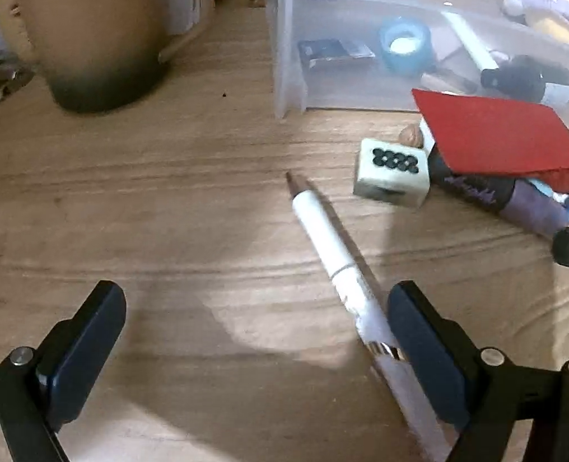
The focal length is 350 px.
- the white pen at pixel x=341, y=265 camera depth: 13 cm.
- est. distance the brown lidded mug at pixel x=94, y=13 to the red packet at pixel x=503, y=139: 22 cm.
- nearest to cam (the red packet at pixel x=503, y=139|the dark bottle at pixel x=531, y=80): The red packet.
- the purple tube at pixel x=498, y=198 / the dark bottle at pixel x=531, y=80 distance: 10 cm.
